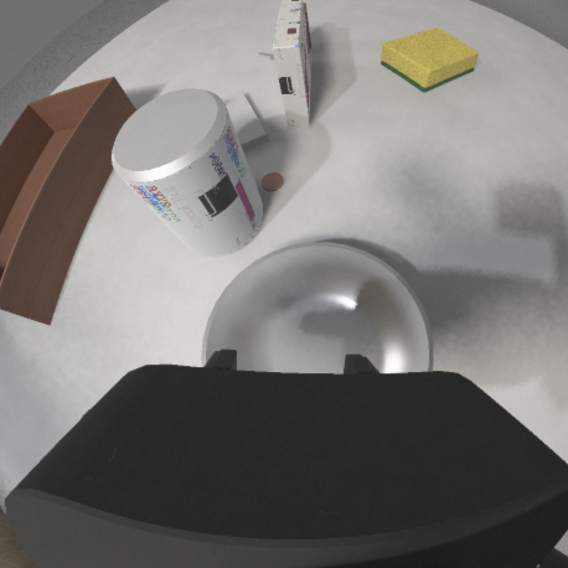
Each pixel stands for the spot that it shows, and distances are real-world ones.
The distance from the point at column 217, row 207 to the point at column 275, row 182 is 0.09 m.
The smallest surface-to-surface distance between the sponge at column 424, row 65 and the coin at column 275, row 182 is 0.19 m.
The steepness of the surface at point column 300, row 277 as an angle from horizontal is 42°.
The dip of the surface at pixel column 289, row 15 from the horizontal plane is 0°.
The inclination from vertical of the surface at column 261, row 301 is 49°.
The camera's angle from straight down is 19°.
